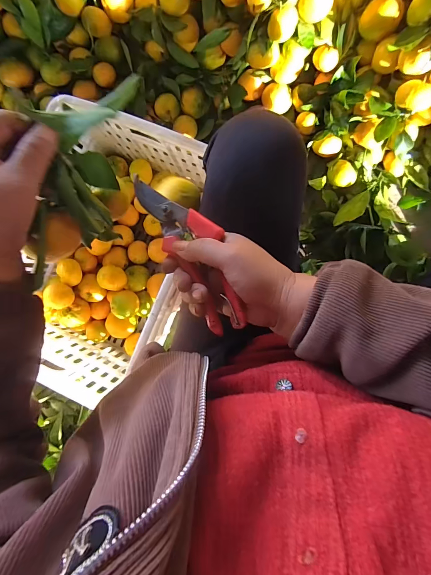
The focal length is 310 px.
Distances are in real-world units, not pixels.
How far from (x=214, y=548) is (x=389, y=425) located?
117 millimetres

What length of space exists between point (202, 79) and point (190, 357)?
2.144ft

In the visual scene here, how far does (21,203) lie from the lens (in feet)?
0.735

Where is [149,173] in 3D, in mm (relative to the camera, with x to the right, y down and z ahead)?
(-156, -267, 685)

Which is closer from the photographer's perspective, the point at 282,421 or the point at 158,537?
the point at 158,537

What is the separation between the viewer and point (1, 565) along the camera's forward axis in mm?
152

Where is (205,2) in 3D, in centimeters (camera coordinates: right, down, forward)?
(-2.0, -56.6, 56.1)

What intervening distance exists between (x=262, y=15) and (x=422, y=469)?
69.2cm

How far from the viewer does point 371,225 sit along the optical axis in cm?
67.8

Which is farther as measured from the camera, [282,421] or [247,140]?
[247,140]

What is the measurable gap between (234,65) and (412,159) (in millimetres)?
428

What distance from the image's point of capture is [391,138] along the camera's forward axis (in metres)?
0.616

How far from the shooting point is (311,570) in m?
0.139

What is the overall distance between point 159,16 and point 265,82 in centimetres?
25.9

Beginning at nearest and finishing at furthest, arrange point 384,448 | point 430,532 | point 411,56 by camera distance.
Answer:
point 430,532 → point 384,448 → point 411,56

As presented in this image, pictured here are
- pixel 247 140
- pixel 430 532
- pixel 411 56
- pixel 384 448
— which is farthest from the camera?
pixel 411 56

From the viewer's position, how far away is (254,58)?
0.589 meters

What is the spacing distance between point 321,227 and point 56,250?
59.8cm

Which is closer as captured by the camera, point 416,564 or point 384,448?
point 416,564

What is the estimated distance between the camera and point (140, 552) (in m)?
0.123

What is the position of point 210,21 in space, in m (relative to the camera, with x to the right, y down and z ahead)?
(-0.012, -0.552, 0.590)

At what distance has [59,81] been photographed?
2.109 feet

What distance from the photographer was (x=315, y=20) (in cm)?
53.1
